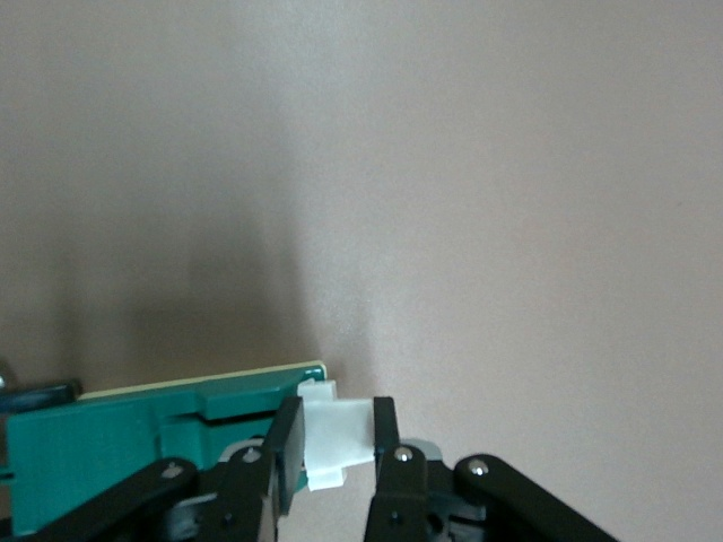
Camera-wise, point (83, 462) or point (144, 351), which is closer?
Point (83, 462), I think.

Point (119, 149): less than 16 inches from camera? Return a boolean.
true

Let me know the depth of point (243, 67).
8.4 inches.

